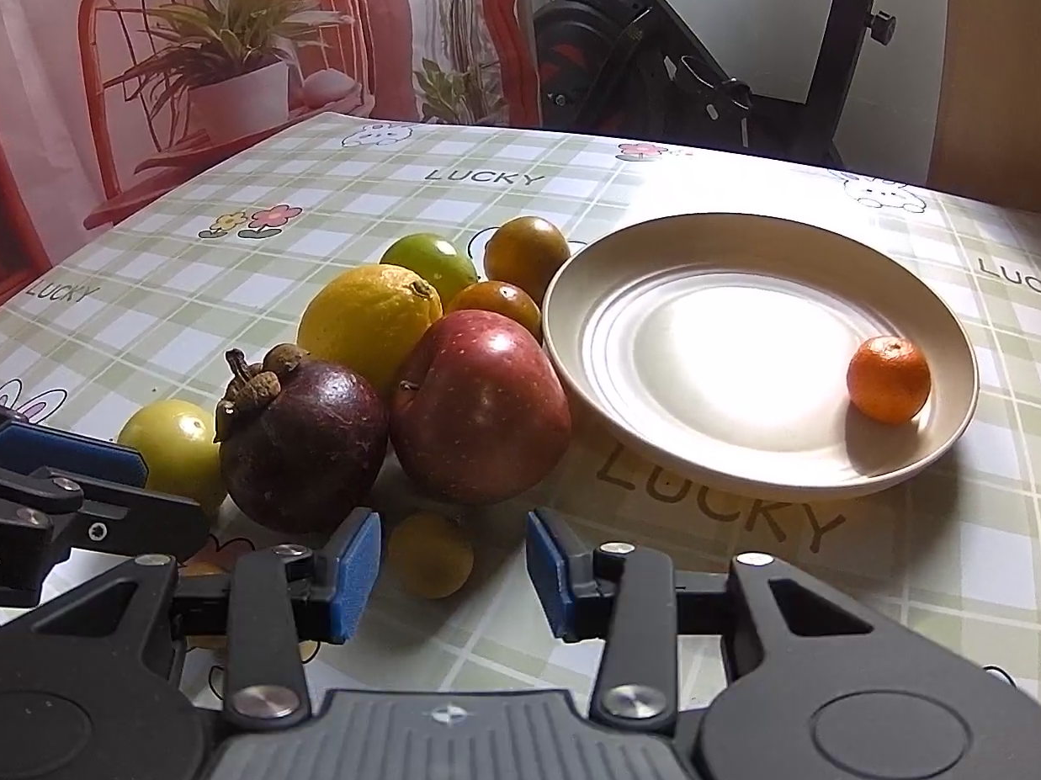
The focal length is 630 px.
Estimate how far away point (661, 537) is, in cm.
19.6
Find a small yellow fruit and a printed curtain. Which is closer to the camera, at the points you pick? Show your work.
Small yellow fruit: pixel (431, 557), depth ≈ 18.5 cm
Printed curtain: pixel (118, 23), depth ≈ 59.1 cm
Comparison: 18.5 < 59.1
Closer: small yellow fruit
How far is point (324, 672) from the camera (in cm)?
17.4
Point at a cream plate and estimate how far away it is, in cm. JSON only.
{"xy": [707, 351], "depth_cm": 26.0}
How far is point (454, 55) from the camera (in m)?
1.046
